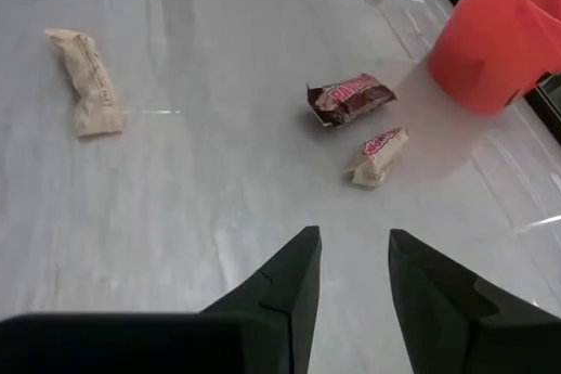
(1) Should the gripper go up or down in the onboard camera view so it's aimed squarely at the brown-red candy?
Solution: In the wrist camera frame, the gripper points at the brown-red candy by going up.
